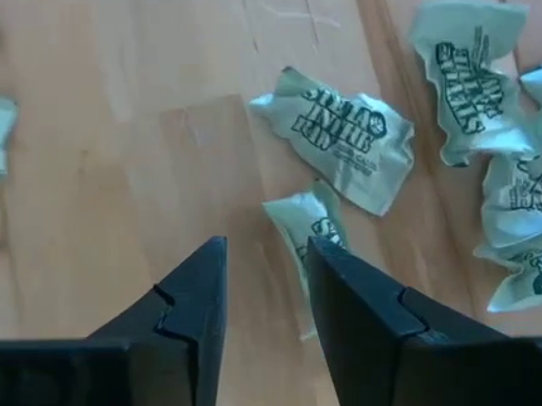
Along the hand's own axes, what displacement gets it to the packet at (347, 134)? 23 mm to the right, 27 mm up and 28 mm forward
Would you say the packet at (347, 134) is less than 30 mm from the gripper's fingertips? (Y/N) N
